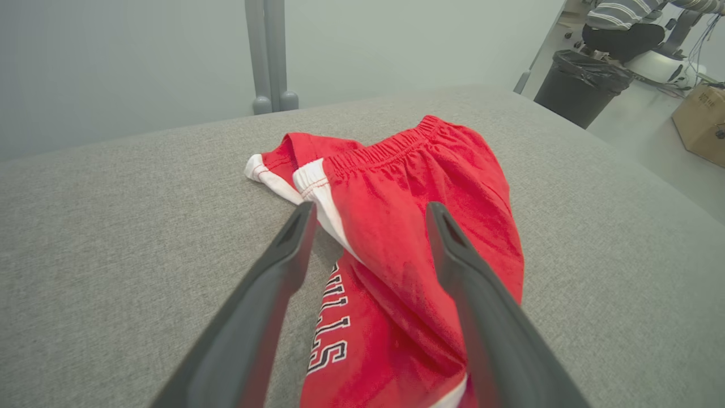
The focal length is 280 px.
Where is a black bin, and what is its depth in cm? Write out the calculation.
Location: (585, 81)
Endpoints: (547, 74), (609, 101)
Apparent size = √((609 − 547)² + (101 − 74)²) = 68 px
Actual size ≈ 23.6 cm
Depth = focal length × actual size / apparent size = 280 × 23.6 / 68 = 97.2 cm
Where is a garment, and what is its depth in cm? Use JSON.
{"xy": [388, 349], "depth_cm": 13.9}
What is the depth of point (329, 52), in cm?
62.5
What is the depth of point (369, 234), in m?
0.147
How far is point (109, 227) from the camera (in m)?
0.186
